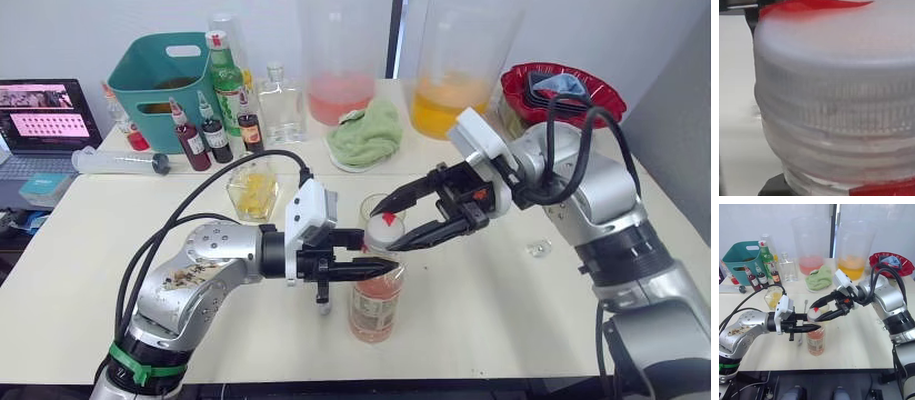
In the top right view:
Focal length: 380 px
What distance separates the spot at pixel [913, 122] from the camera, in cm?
5.4 cm.
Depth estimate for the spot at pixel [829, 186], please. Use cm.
Maybe 5.9 cm.
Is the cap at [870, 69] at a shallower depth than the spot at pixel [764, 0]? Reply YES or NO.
YES
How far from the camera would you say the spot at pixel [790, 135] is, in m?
It's 0.058 m away.
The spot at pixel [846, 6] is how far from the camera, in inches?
The spot at pixel [846, 6] sits about 2.7 in away.
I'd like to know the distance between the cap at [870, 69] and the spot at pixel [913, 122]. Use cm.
roughly 1.0 cm
